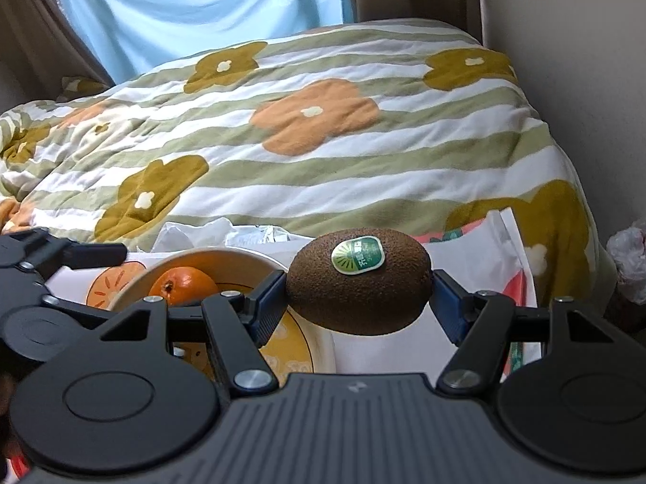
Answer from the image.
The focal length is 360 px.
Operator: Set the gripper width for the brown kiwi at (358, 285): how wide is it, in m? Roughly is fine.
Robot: 0.05 m
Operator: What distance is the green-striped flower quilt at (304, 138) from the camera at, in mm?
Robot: 709 mm
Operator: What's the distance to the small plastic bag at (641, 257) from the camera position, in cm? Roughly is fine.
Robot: 49 cm
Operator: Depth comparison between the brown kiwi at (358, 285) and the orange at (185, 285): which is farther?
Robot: the orange
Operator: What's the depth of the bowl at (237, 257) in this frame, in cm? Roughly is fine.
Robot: 25 cm
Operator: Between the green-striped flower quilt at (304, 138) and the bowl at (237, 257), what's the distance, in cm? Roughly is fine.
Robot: 48 cm
